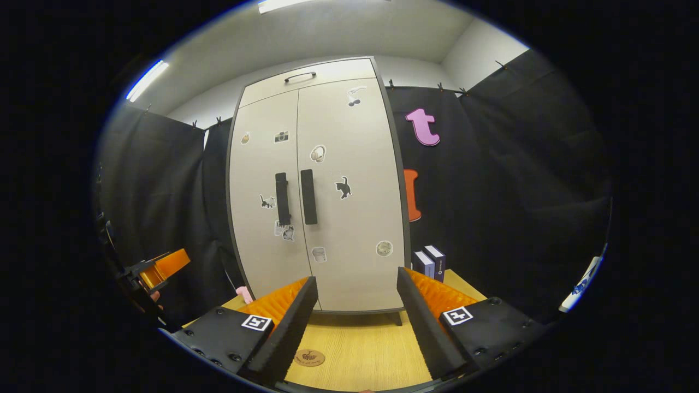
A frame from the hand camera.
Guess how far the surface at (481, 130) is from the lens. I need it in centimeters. 79.5 centimeters
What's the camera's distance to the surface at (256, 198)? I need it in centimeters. 43.2 centimeters
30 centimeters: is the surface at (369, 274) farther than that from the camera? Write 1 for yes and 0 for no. 1
